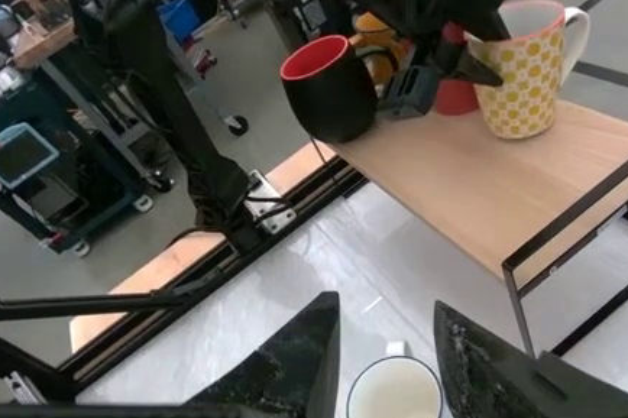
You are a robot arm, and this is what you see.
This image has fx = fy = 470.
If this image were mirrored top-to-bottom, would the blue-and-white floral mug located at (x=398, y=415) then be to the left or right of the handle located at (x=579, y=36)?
Left.

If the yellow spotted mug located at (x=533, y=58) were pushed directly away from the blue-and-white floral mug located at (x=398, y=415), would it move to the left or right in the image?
Right.

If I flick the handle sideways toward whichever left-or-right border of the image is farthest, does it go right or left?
Left.

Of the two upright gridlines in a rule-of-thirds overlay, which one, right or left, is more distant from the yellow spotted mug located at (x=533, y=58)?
Left.

